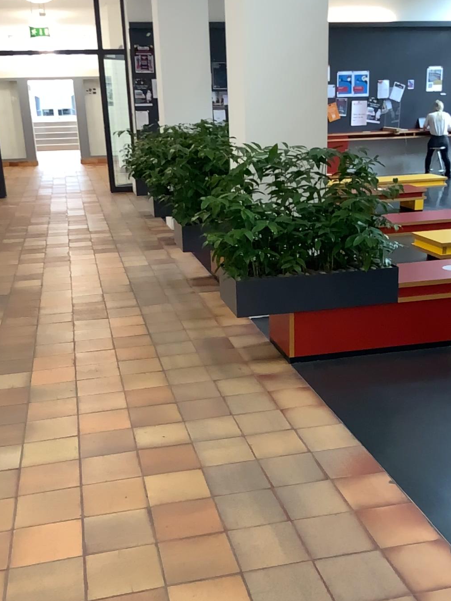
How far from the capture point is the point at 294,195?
418 cm

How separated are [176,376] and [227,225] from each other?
0.92m

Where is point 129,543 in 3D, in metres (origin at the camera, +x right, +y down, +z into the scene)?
(-0.34, 0.87, 2.52)

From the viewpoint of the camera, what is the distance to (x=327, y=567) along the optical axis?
92.2 inches

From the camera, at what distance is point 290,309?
162 inches

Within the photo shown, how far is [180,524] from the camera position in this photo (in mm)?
2635

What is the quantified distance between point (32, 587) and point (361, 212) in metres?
2.72

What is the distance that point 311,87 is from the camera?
4.86 meters

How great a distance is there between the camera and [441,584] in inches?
87.8

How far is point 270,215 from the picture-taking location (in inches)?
161

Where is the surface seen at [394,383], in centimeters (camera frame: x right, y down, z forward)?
(93, 46, 389)

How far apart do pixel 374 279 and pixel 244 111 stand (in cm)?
148

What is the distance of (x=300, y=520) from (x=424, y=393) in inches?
54.9

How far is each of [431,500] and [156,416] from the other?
1.45 metres

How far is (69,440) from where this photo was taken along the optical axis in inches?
132

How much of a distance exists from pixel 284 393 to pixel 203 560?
1.52m

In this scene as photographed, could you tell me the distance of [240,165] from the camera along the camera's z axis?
14.2 feet

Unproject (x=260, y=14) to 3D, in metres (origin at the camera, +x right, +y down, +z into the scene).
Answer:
(0.23, -1.84, 4.68)
